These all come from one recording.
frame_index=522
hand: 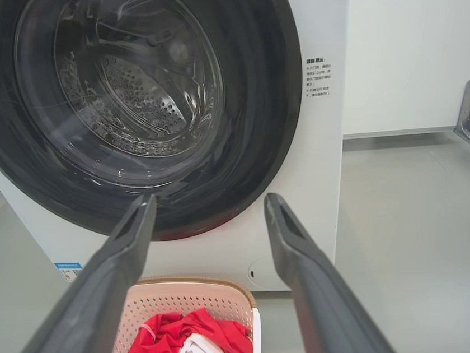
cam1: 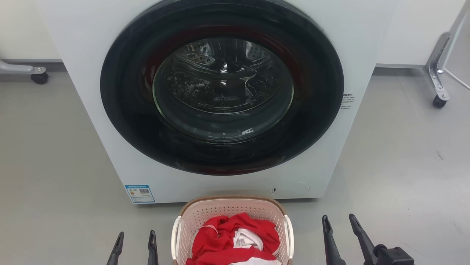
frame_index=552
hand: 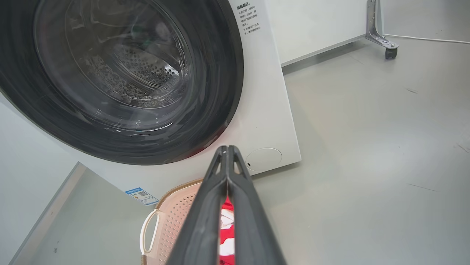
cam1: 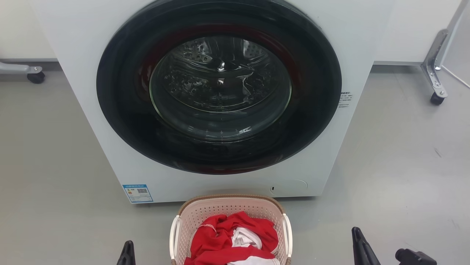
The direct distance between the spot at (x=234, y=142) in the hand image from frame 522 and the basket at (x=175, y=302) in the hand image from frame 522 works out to 325 mm.
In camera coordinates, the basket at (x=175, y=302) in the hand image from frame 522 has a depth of 507 mm.
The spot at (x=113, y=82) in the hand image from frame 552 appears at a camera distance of 420 mm.
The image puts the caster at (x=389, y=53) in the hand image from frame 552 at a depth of 817 mm.
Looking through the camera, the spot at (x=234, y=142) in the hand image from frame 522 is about 418 mm away.
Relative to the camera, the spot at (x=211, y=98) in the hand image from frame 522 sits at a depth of 418 mm.
